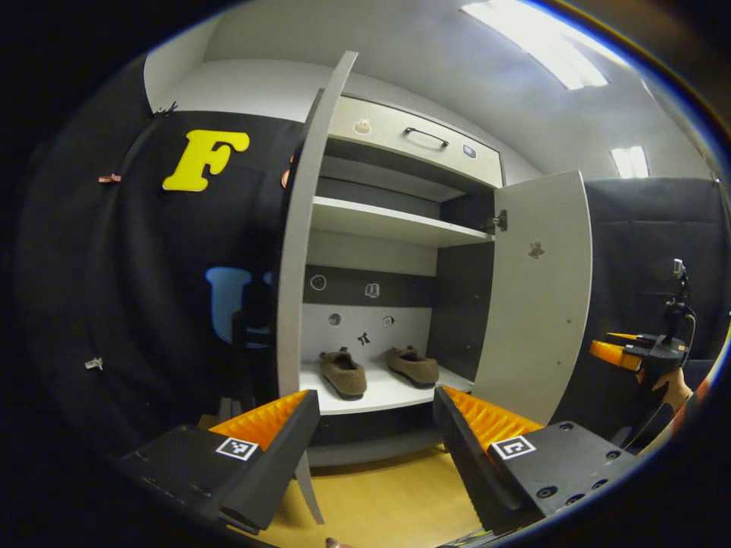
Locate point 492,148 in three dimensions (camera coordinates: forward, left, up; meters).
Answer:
(0.562, -0.370, 0.427)

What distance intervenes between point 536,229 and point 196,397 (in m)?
1.264

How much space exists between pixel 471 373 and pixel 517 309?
25.3cm

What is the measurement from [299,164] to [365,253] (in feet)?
1.861

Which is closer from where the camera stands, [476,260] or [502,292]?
[502,292]

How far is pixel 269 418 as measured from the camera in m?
0.098

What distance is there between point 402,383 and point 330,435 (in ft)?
0.951

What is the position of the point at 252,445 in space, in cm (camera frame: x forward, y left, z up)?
(6.5, 4.6, -7.6)

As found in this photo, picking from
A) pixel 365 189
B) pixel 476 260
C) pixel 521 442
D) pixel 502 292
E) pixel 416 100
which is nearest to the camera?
pixel 521 442

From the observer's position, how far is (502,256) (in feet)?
1.731

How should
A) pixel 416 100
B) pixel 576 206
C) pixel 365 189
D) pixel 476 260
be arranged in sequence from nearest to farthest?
1. pixel 576 206
2. pixel 476 260
3. pixel 365 189
4. pixel 416 100

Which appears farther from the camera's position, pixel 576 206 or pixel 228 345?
pixel 228 345

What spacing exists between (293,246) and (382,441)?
0.701m

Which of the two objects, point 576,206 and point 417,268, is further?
point 417,268

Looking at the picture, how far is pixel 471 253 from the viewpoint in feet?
2.112

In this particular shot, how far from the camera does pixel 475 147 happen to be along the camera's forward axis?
54.1 centimetres

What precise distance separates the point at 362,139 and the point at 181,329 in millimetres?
881

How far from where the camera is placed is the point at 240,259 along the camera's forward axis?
31.37 inches

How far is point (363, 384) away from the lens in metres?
0.487

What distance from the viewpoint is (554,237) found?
38.9 centimetres

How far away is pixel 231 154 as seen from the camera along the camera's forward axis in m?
0.760

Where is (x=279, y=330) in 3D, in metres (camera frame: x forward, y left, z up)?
(0.146, 0.056, -0.041)

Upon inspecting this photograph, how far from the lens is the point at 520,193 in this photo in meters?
0.475
